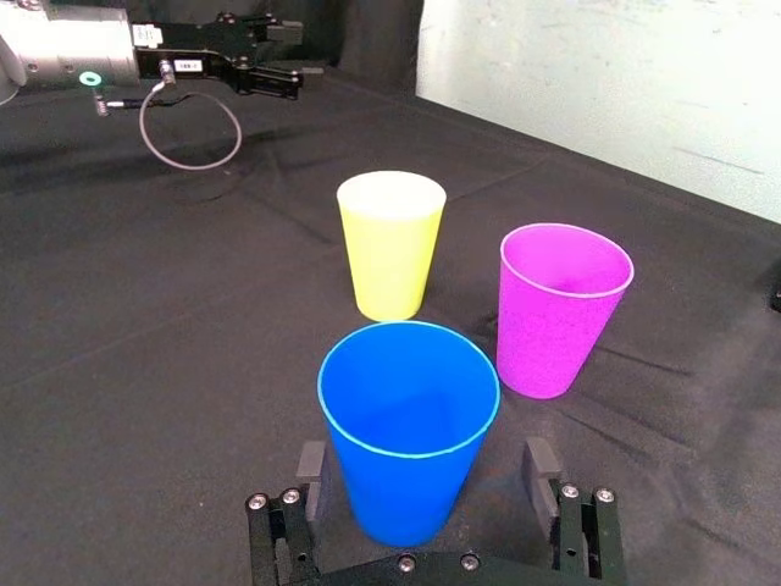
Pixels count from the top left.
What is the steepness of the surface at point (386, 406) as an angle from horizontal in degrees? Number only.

82

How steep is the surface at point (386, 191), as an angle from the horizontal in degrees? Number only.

62

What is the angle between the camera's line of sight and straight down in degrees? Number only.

53

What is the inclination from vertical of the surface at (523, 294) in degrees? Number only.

9

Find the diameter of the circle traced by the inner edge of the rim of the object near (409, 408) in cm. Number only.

6.0

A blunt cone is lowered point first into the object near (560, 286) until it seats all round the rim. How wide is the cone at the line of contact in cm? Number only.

6.0

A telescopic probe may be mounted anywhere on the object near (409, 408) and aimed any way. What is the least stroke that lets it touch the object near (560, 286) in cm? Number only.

5.0

